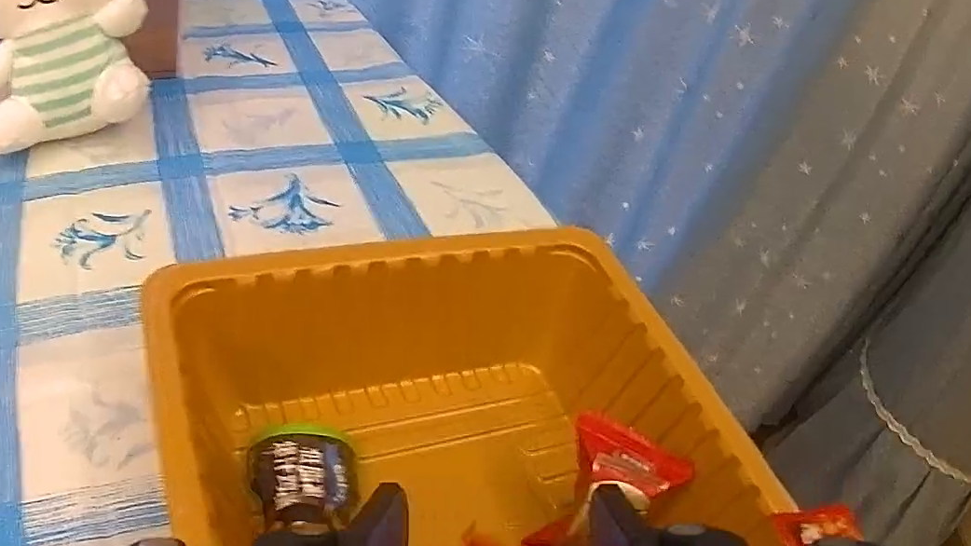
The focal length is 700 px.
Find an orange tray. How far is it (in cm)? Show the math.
Position in the image: (456, 357)
Endpoints: (452, 237), (478, 526)
Span in pixels = sqrt((478 - 452)^2 + (526 - 237)^2) = 290 px
True span: about 12.8 cm
Depth = focal length * true span / span in pixels = 700 * 12.8 / 290 = 30.9 cm
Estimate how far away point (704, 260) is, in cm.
119.4
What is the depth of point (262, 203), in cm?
39.3
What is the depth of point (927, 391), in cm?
101.0
